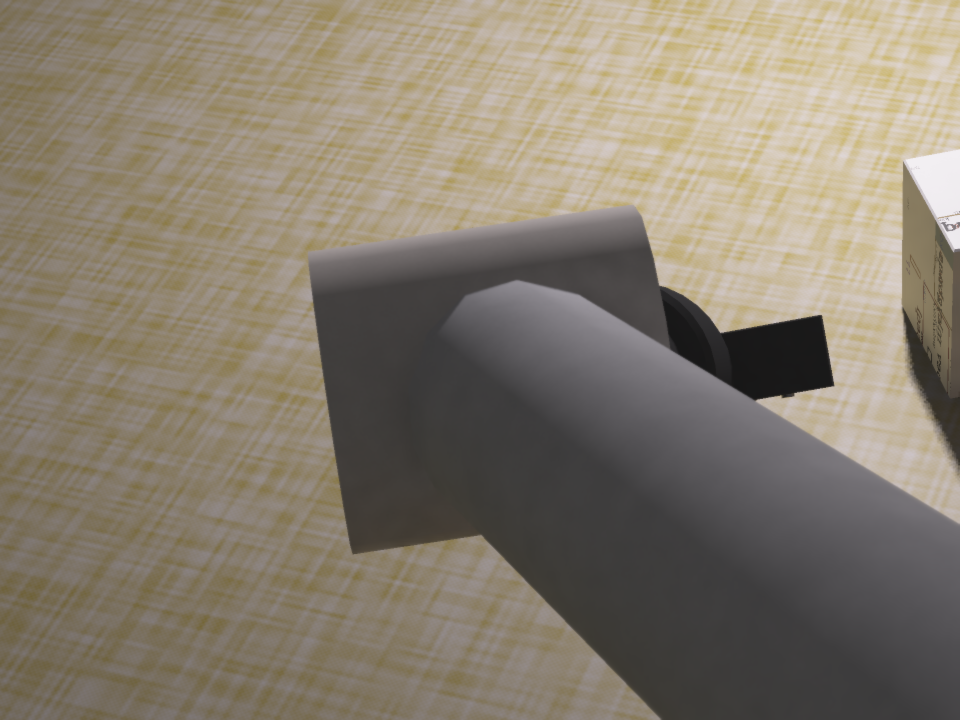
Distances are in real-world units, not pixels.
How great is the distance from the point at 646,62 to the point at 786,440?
2.663 feet

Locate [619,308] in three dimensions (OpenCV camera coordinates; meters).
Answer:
(0.035, -0.013, 0.697)

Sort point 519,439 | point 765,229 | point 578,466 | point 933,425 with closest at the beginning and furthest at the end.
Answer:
point 578,466
point 519,439
point 933,425
point 765,229

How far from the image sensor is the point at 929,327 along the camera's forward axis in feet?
3.687

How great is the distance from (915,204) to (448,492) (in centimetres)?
48.2

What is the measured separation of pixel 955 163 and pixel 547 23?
0.307m

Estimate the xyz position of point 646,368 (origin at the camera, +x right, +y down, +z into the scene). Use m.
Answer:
(0.036, 0.002, 0.592)

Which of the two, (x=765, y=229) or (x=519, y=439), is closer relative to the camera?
(x=519, y=439)

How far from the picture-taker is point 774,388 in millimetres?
899

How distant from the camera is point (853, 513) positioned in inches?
18.61

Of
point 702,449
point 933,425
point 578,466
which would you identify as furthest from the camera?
point 933,425

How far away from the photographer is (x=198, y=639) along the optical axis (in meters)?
1.046

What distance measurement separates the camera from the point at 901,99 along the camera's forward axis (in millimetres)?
1280

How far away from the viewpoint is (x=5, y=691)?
3.393ft

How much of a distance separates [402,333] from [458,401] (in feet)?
0.164

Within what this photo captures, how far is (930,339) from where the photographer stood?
112.6cm

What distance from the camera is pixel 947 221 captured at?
42.52 inches

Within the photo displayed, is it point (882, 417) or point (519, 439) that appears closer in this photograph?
point (519, 439)

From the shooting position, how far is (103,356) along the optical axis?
1185mm

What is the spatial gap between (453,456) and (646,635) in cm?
15.1

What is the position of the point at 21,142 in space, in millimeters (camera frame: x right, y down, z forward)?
(-219, -104, 1318)

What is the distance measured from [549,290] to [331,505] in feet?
1.376
